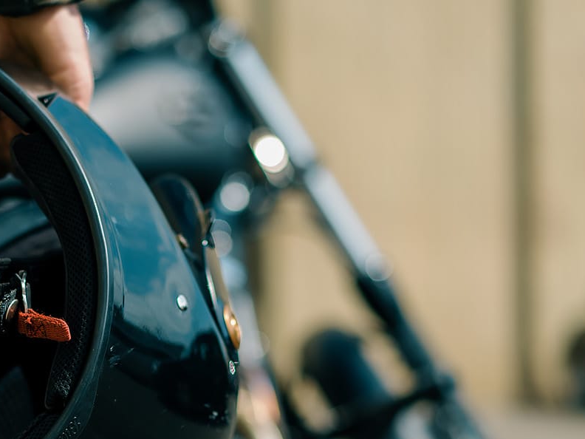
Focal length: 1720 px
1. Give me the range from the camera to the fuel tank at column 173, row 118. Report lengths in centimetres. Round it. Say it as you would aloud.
two hundred one centimetres
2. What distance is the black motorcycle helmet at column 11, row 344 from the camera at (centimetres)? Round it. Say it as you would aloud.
one hundred twenty-six centimetres
